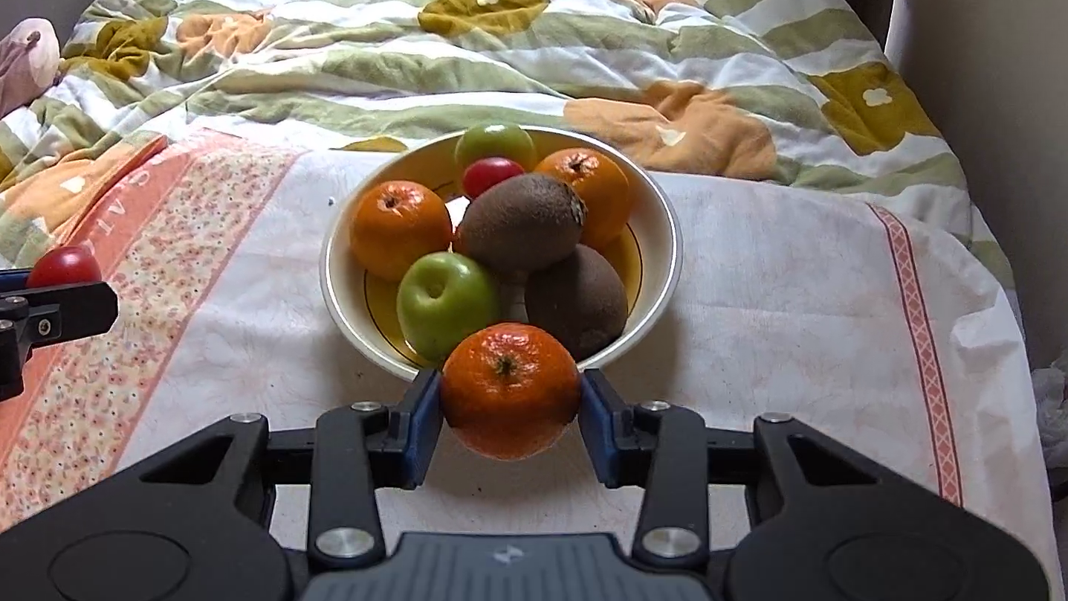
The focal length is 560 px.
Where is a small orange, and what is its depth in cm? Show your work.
Location: (400, 225)
Endpoints: (354, 255), (440, 198)
Size in the image = sqrt((440 - 354)**2 + (255 - 198)**2) = 103 px
True size ~ 5.8 cm
Depth = focal length * true size / size in the image = 560 * 5.8 / 103 = 31.5 cm
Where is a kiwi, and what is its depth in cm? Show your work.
Location: (574, 298)
Endpoints: (553, 265), (603, 347)
Size in the image = sqrt((603 - 553)**2 + (347 - 265)**2) = 96 px
True size ~ 4.6 cm
Depth = focal length * true size / size in the image = 560 * 4.6 / 96 = 26.8 cm
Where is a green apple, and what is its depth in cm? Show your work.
Location: (446, 301)
Endpoints: (402, 329), (486, 270)
Size in the image = sqrt((486 - 402)**2 + (329 - 270)**2) = 103 px
True size ~ 4.9 cm
Depth = focal length * true size / size in the image = 560 * 4.9 / 103 = 26.6 cm
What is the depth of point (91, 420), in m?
0.265
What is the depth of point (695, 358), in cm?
27.6
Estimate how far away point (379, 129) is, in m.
0.769
